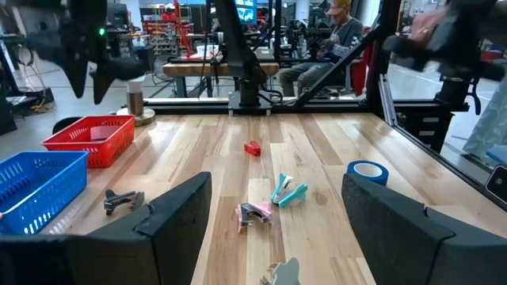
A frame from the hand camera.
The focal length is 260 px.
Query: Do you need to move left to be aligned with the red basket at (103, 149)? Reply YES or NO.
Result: YES
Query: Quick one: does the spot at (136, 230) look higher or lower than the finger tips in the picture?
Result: lower
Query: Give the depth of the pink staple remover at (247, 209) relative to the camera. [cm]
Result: 34.8
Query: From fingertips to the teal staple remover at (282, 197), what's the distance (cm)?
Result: 28.1
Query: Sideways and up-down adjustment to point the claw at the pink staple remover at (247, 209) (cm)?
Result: 2.1 to the left, 14.5 down
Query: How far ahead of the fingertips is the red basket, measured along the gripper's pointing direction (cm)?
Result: 33.1
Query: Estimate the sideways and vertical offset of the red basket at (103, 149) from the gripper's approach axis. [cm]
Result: 28.5 to the left, 10.8 down
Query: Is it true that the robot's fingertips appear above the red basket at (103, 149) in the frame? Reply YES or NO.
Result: NO
